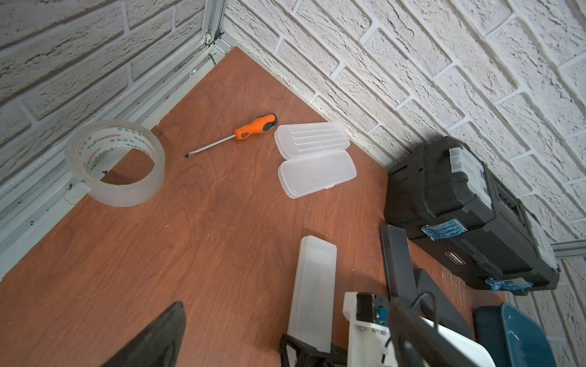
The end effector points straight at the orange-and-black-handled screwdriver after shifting 47 millimeters left and 12 millimeters up.
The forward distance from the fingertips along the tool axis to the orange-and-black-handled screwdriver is 369 millimeters.
